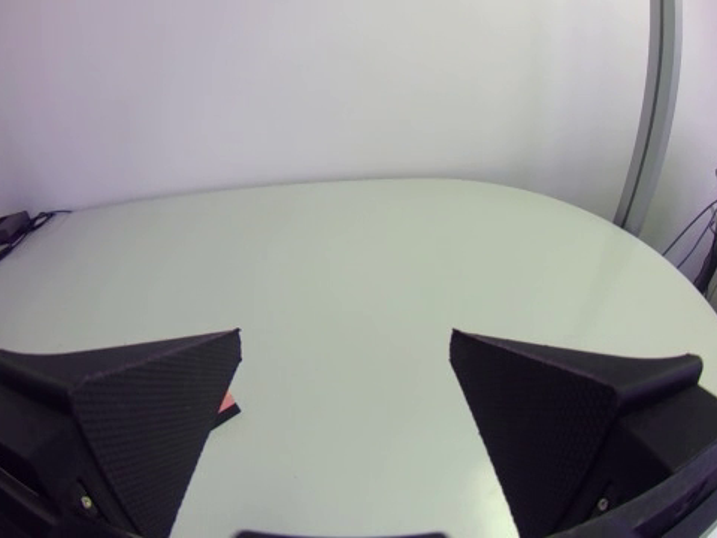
The distance from the camera to pixel <296, 338> exceeds that to pixel <368, 413> by 3.1 in.
Seen from the camera, of pixel <535, 311> and pixel <333, 109> the further one is pixel <333, 109>.
The depth offset of pixel <565, 186> relative to pixel <348, 203> is 4.1 in.
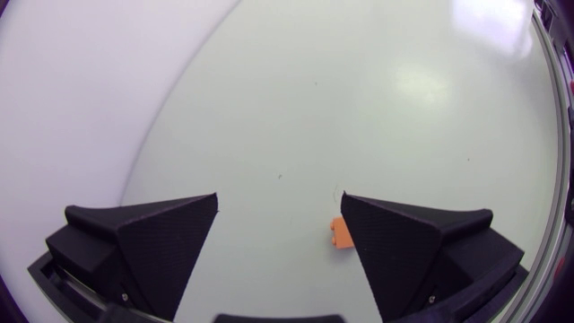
Seen from the camera, of pixel <197, 207> and pixel <411, 74> the further one is pixel <411, 74>.
The depth offset of pixel <430, 46> relative to pixel <371, 248> is 5.4 in.
